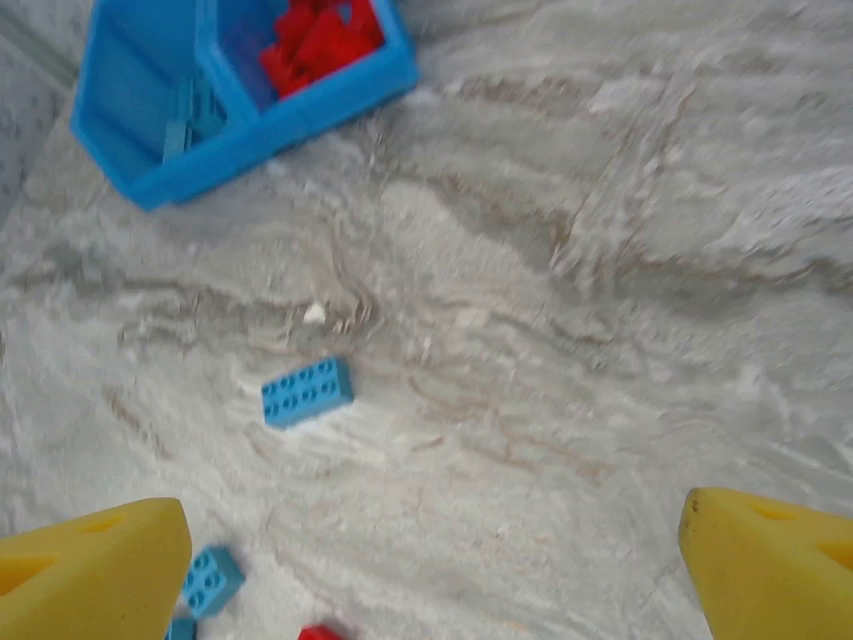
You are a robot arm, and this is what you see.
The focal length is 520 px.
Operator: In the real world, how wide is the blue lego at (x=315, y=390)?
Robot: 3 cm
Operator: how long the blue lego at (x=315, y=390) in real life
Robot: 7 cm
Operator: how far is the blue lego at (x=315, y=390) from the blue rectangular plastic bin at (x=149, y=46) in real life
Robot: 49 cm
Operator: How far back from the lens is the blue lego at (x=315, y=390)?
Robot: 37 cm
